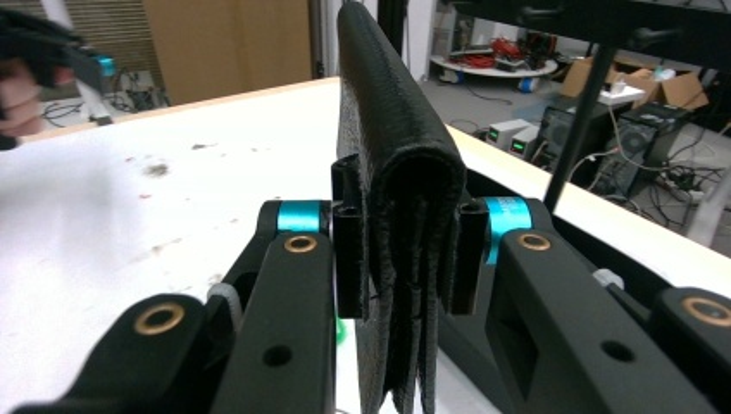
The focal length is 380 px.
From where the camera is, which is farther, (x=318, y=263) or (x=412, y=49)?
(x=412, y=49)

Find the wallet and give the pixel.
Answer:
(397, 173)

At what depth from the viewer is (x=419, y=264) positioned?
8.3 centimetres

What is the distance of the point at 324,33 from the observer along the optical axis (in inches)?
78.98

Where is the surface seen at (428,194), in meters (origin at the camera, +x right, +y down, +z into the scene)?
(0.014, -0.003, 0.080)

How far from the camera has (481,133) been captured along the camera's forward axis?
6.651 feet

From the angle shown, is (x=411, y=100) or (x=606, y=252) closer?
(x=411, y=100)

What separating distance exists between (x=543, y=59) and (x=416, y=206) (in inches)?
136.72

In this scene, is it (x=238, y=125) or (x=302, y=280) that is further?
(x=238, y=125)

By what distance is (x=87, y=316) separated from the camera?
10.29 inches

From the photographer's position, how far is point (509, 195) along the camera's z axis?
34.9cm

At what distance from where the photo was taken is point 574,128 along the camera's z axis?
26.4 cm

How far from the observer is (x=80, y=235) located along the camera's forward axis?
334 millimetres

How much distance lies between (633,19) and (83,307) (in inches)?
15.80

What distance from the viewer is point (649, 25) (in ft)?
0.669

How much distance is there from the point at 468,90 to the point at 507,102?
330mm

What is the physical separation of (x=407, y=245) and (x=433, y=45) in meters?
3.223

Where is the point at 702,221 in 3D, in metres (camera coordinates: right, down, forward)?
(1.250, 0.052, 1.374)
